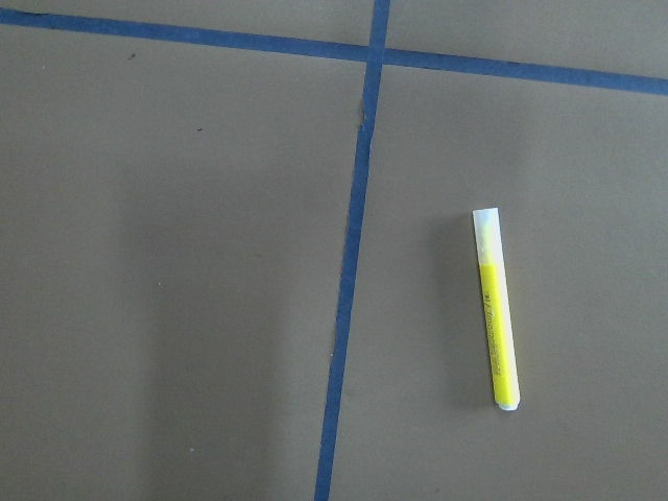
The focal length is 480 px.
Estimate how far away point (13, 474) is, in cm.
33.8
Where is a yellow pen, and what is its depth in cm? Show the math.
Position in the image: (485, 219)
Edge pixels: (484, 209), (508, 411)
Size in pixels = √((508 − 484)² + (411 − 209)²) = 203 px
Actual size ≈ 13.5 cm
Distance from the camera = focal length × actual size ÷ size in pixels = 480 × 13.5 ÷ 203 = 31.9 cm
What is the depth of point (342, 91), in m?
0.316
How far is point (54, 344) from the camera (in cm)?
33.2
